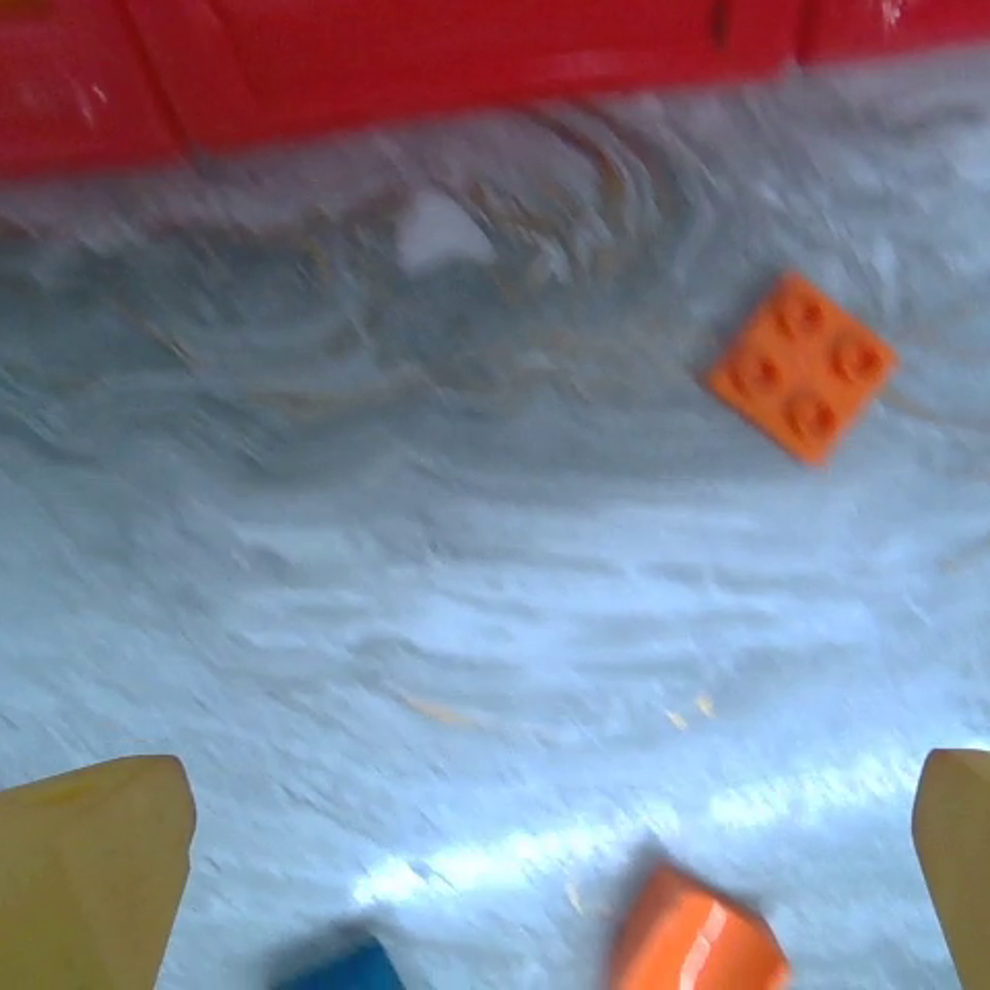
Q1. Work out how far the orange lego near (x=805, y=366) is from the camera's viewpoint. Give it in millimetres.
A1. 180mm

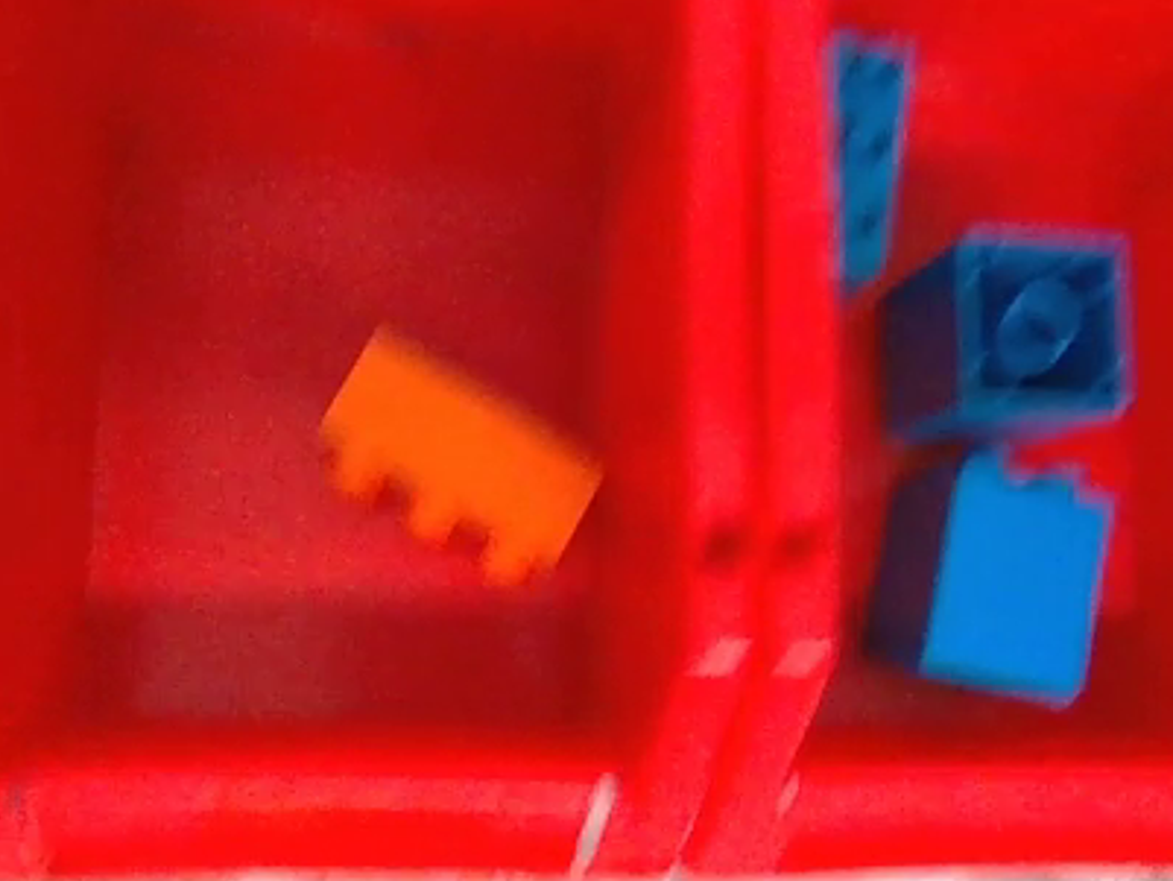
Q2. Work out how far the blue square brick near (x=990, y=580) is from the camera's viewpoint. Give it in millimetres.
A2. 211mm

